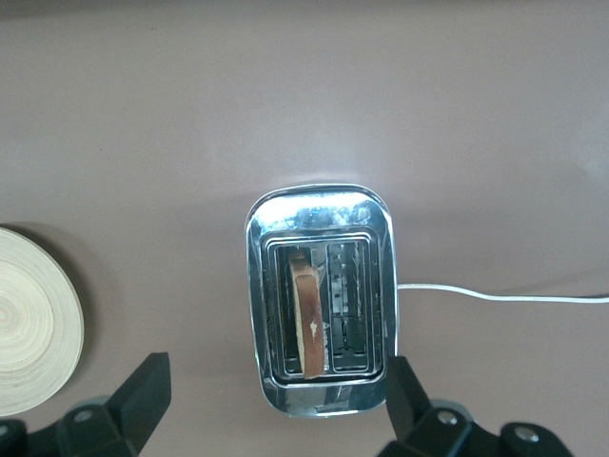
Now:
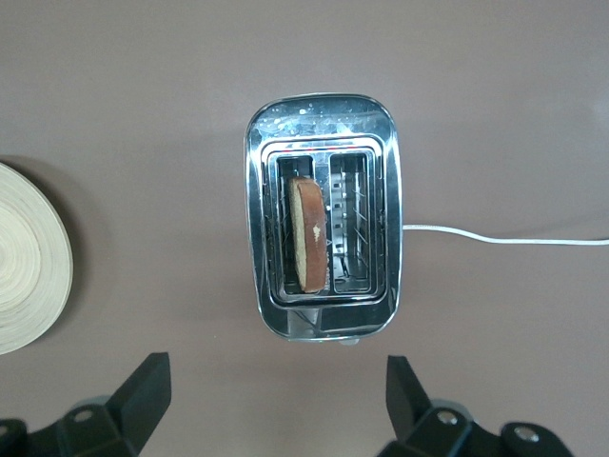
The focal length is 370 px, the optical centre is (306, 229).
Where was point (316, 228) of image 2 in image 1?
[313, 324]
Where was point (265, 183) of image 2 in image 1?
[265, 269]
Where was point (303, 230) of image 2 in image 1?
[300, 325]
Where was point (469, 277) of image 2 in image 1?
[469, 334]
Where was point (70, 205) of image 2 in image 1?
[82, 267]
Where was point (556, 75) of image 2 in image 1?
[549, 139]
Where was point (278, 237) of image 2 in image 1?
[278, 318]
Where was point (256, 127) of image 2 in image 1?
[256, 217]
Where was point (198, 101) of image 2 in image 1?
[202, 169]
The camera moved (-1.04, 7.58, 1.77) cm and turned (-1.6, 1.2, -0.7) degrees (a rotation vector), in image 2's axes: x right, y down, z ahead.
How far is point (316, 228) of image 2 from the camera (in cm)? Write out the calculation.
Match in image 1: (313, 324)
Lens distortion: small
Corrected for the turn = (313, 324) rotated by (1.6, -1.2, 0.7) degrees = (304, 313)
Shift in y = 313 - 228 = 85 px
Pixels from centre = 313 - 229 = 84 px
Depth = (focal length · move down - pixels from centre · move ahead) / shift = (370 · 7.58 - 84 · 1.77) / 85 = (2804.6 - 148.68) / 85 = 2655.92 / 85 = 31.2 cm
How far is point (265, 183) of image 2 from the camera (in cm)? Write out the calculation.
Match in image 1: (265, 269)
Lens distortion: small
Corrected for the turn = (265, 269) rotated by (1.6, -1.2, 0.7) degrees = (257, 258)
Shift in y = 258 - 183 = 75 px
Pixels from centre = 258 - 229 = 29 px
Depth = (focal length · move down - pixels from centre · move ahead) / shift = (370 · 7.58 - 29 · 1.77) / 75 = (2804.6 - 51.33) / 75 = 2753.27 / 75 = 36.7 cm
